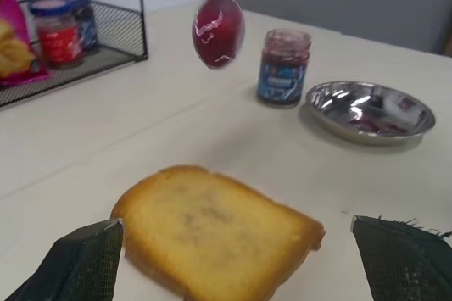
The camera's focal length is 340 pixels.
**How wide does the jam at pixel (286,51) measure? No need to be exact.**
0.05 metres

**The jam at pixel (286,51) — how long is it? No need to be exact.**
0.09 metres

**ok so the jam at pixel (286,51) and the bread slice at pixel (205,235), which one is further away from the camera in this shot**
The jam

